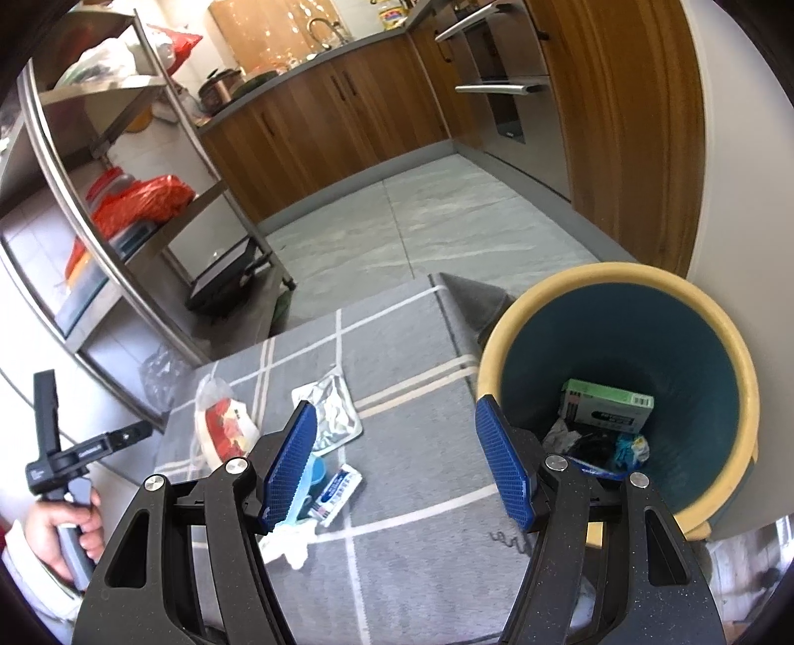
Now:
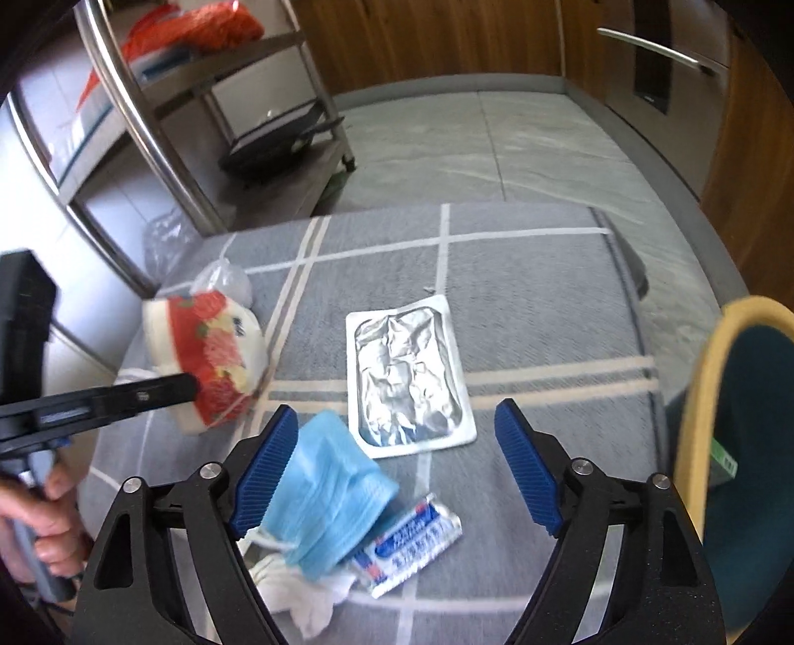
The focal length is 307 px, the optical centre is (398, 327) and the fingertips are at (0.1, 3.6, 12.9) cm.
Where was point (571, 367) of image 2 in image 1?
[411, 380]
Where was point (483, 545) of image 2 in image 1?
[378, 486]
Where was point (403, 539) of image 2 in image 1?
[333, 490]
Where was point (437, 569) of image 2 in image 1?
[358, 506]
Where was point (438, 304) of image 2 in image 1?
[337, 371]
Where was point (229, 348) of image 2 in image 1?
[234, 427]
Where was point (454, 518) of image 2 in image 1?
[356, 472]
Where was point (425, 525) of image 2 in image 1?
[342, 479]
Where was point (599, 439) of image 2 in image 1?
[434, 412]
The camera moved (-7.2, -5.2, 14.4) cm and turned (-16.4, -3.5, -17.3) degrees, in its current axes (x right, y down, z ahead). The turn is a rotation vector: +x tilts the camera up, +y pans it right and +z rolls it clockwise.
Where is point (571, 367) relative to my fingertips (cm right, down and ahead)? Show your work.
In image 1: (411, 380)
Lens distortion: too large to triangulate
Estimated depth ≈ 15.5 cm
Right of the camera ≈ 10.0 cm
Down from the camera ≈ 2.3 cm
Offset = (right, down, depth) − fingertips = (10.0, 2.3, 15.5) − (0.1, 3.6, 12.9) = (9.9, -1.3, 2.6) cm
If I closed now, would that point be between the fingertips? no
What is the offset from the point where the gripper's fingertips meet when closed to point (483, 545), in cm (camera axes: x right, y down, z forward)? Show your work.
In image 1: (378, 486)
Lens distortion: too large to triangulate
Estimated depth ≈ 11.7 cm
Right of the camera ≈ 4.2 cm
Down from the camera ≈ 10.6 cm
Offset = (right, down, depth) − fingertips = (4.2, 10.6, 11.7) − (0.1, 3.6, 12.9) = (4.1, 7.0, -1.2) cm
If I closed now, would that point be between the fingertips? no
